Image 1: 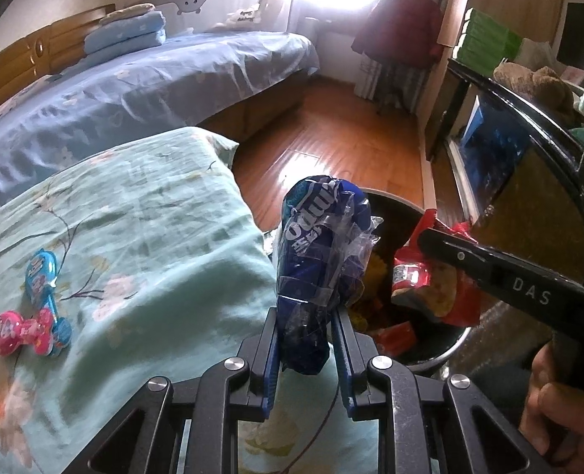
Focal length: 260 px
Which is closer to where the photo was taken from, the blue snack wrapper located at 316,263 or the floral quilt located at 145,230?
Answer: blue snack wrapper
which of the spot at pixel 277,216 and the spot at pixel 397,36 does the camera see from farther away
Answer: spot at pixel 397,36
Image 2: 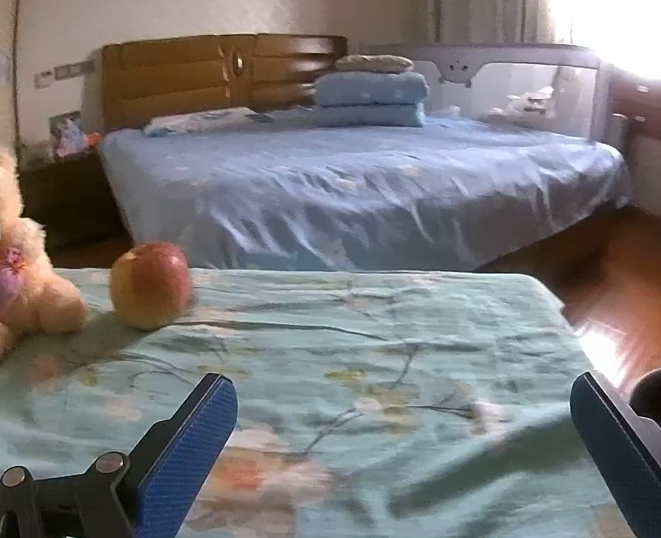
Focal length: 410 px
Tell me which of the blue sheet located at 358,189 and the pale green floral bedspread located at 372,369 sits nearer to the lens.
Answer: pale green floral bedspread
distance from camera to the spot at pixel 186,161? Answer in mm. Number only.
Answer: 938
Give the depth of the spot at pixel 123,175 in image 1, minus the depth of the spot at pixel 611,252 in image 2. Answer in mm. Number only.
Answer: -1363
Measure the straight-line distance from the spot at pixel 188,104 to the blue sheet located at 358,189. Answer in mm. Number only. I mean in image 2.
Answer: 1962
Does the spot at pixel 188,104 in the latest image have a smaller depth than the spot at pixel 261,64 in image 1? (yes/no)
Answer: No.
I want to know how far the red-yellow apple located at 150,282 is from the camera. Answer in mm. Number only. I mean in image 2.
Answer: 372
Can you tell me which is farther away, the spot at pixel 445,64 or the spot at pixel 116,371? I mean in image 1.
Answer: spot at pixel 445,64
